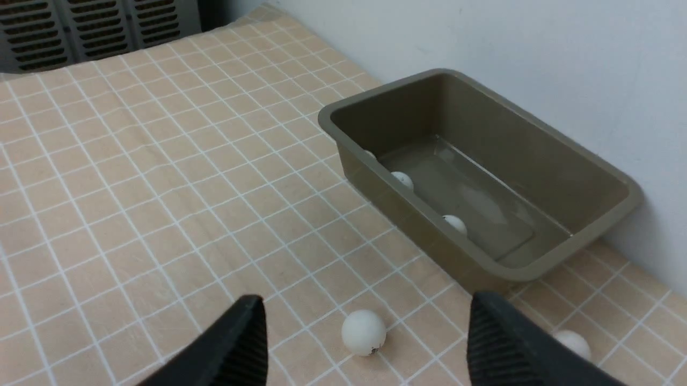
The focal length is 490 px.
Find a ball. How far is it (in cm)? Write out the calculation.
Pixel: (363, 328)
Opposite edges: (363, 310), (363, 355)
Size in the image = 355 - 310 = 45 px
Physical size: about 3.9 cm
Distance from the camera = focal length * physical size / size in the image = 490 * 3.9 / 45 = 42.5 cm
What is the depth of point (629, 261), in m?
0.55
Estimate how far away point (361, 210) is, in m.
0.57
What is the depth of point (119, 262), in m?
0.49
